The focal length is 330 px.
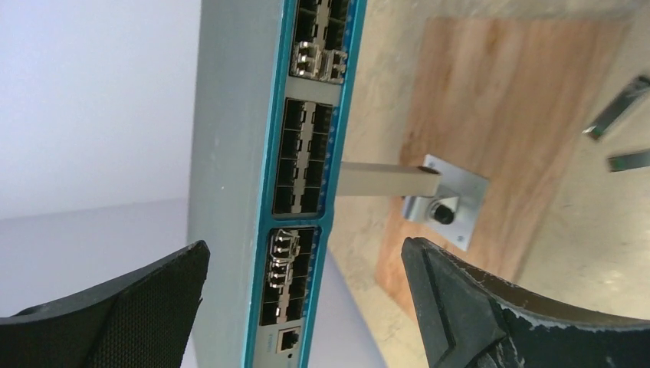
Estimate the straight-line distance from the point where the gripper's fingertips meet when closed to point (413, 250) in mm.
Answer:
44

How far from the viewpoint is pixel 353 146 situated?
0.635 meters

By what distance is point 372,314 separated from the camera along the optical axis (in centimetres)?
64.8

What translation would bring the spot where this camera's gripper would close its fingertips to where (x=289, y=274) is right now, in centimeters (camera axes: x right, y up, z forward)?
(-1.3, -2.2, 2.6)

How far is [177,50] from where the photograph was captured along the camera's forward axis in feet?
1.707

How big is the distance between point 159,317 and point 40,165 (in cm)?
66.5

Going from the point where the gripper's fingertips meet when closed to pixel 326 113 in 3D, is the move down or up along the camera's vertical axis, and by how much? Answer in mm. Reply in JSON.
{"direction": "up", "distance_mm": 61}

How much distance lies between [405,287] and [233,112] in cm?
42.9

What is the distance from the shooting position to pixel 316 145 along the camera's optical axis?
0.553 feet

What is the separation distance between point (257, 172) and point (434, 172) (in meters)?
0.278

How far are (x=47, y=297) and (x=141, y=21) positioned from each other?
0.481 metres

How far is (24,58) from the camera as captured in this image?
0.455m

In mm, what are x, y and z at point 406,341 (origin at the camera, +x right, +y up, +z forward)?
(133, -269, 570)

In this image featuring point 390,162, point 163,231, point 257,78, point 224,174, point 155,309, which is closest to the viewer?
point 155,309

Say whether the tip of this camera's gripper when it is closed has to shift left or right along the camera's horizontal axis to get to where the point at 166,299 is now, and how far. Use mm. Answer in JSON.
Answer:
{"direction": "left", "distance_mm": 43}

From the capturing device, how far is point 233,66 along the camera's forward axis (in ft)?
0.721

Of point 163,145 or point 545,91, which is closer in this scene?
point 545,91

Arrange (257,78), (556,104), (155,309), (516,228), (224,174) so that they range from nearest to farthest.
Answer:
(155,309)
(257,78)
(224,174)
(556,104)
(516,228)

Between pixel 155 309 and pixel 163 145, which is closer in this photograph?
pixel 155 309

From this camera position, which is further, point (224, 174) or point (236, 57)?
point (224, 174)

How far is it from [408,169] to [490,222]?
119 millimetres

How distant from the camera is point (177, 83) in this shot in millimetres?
561

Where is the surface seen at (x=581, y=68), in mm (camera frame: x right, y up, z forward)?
(225, 106, 291)

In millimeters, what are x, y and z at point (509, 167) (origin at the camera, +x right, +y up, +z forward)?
(197, 21, 360)

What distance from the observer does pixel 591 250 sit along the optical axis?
31.1 cm

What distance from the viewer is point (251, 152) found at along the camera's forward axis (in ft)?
0.582

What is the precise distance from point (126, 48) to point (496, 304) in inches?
23.17
